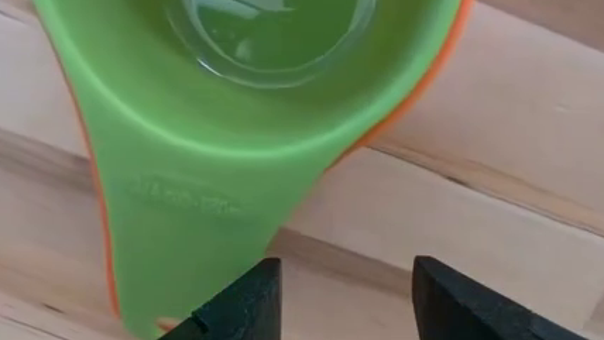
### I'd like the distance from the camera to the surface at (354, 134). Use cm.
approx. 8.9 cm

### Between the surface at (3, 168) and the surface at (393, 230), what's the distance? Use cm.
approx. 13.6 cm

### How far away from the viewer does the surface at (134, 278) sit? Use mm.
approx. 106 mm

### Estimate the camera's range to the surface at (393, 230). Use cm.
approx. 15.7 cm

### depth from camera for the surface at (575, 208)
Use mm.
approx. 151 mm

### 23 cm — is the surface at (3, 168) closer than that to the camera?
yes

